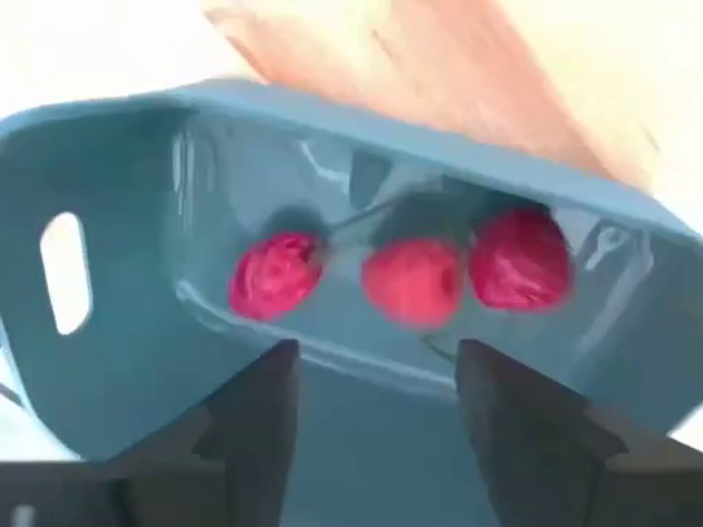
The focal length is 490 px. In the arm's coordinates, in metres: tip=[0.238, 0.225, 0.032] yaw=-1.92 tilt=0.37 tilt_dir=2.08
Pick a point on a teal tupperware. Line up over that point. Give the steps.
Teal tupperware: pixel (360, 256)
Going straight down, the gripper lands at: (403, 283)
Error right in the picture ~ -0.014 m
Error up in the picture ~ -0.003 m
Picture right, in the arm's axes = (cos(yaw), sin(yaw)) = (cos(-1.92), sin(-1.92)) = (-0.342, -0.940)
Picture up, in the arm's axes = (-sin(yaw), cos(yaw)) = (0.940, -0.342)
Move = error right * picture right + error up * picture up = -0.014 * (-0.342, -0.940) + (-0.003) * (0.940, -0.342) = (0.002, 0.014) m
New position = tip + move = (0.238, 0.225) + (0.002, 0.014) = (0.240, 0.239) m
Length of the move = sqrt(0.002**2 + 0.014**2) = 0.014 m
Already lined up (within 0.02 m)? 0.014 < 0.02, so yes
